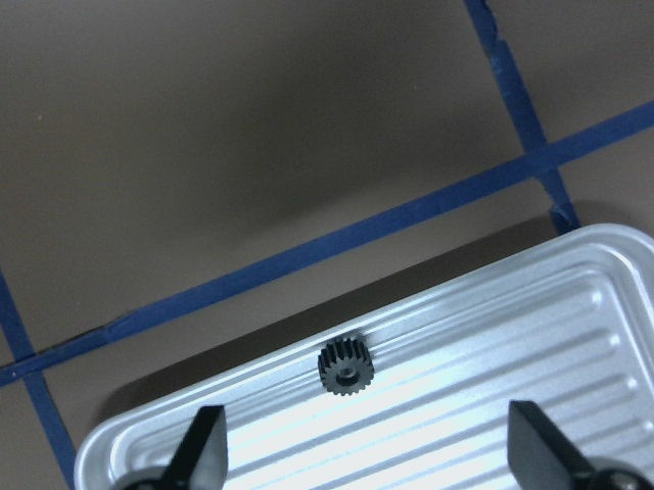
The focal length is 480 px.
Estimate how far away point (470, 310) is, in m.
0.199
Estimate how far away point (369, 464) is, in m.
0.203
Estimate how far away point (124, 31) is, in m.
0.208
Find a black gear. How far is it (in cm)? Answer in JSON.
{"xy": [345, 368], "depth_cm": 18.7}
